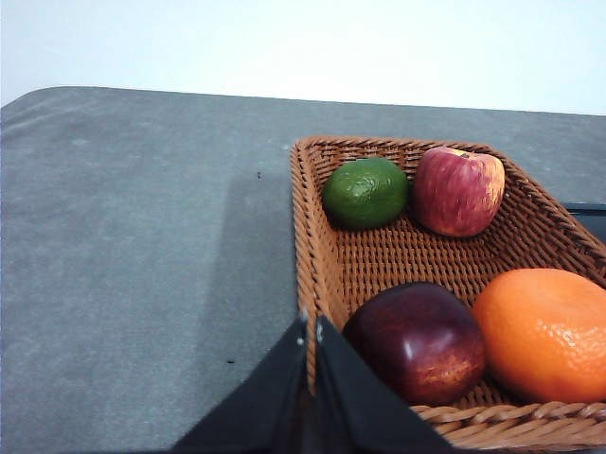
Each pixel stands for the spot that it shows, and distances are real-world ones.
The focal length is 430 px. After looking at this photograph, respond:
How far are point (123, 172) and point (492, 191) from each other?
14.01 inches

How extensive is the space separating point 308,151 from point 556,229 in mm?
204

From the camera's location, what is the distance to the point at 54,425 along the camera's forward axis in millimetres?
215

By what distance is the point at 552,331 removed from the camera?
20.5cm

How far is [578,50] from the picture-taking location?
2.278 ft

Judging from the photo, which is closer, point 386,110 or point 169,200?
point 169,200

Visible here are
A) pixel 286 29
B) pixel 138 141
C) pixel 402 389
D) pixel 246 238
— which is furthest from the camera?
pixel 286 29

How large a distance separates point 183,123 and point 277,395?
55.3cm

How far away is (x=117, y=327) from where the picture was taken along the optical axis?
10.73 inches

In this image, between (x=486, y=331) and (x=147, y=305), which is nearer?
(x=486, y=331)

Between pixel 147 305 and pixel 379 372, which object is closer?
pixel 379 372

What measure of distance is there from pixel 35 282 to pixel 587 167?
0.611 metres

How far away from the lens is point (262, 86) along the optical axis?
696 mm

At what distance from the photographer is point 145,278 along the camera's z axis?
31.4cm

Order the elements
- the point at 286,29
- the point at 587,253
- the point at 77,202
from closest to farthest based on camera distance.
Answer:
the point at 587,253, the point at 77,202, the point at 286,29

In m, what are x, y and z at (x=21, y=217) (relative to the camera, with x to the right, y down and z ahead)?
(-0.249, -0.008, 0.366)

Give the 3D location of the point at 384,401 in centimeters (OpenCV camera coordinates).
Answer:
(1.3, 3.3, 8.2)

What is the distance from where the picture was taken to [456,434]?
16.0 cm

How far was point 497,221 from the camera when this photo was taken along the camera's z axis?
1.197ft

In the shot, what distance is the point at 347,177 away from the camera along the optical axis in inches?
13.35

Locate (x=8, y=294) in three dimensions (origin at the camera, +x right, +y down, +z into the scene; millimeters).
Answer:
(-206, 46, 289)

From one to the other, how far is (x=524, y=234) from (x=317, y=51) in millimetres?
467

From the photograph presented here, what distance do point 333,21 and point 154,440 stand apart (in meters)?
0.611
